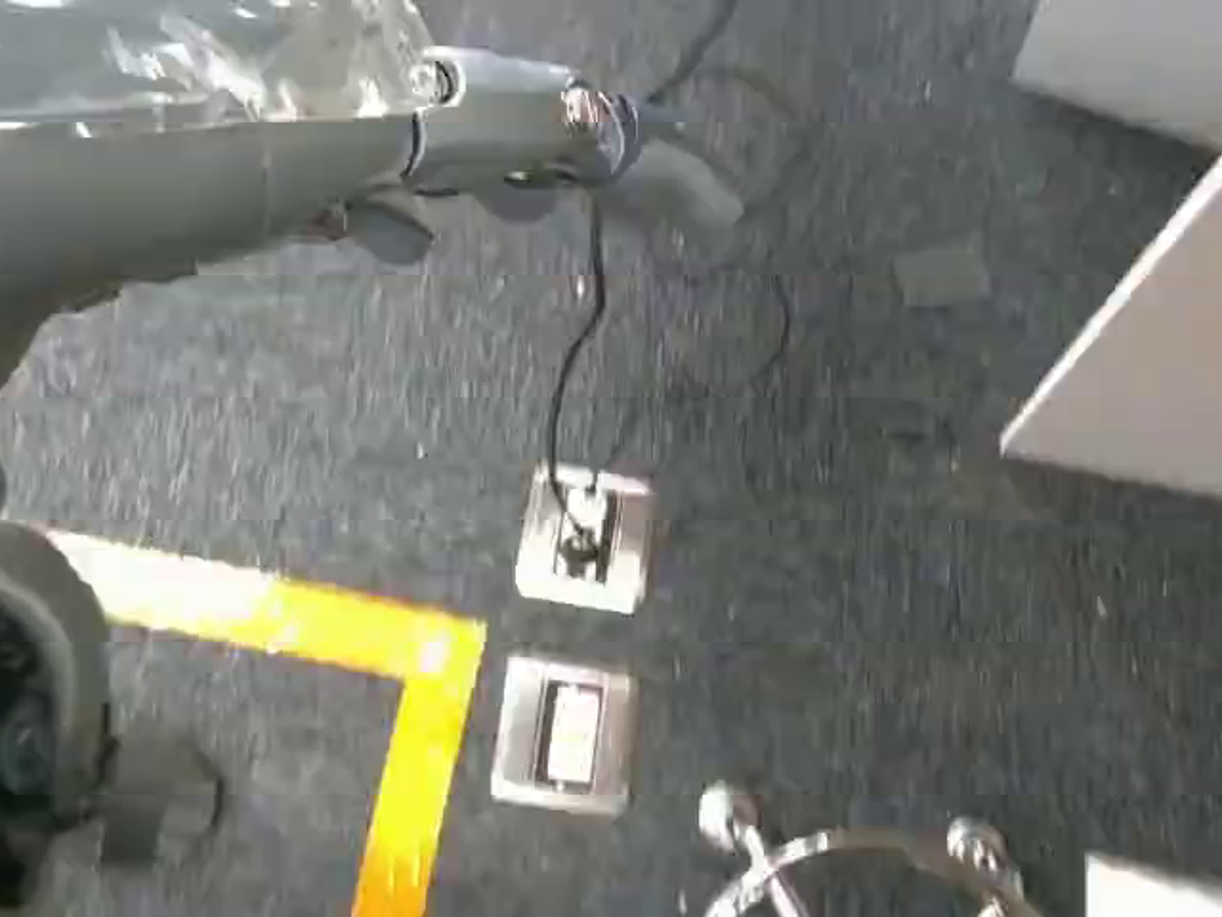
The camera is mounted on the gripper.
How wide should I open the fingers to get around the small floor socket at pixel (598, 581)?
Approx. 5.1 inches.

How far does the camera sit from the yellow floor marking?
Approx. 29.4 inches.

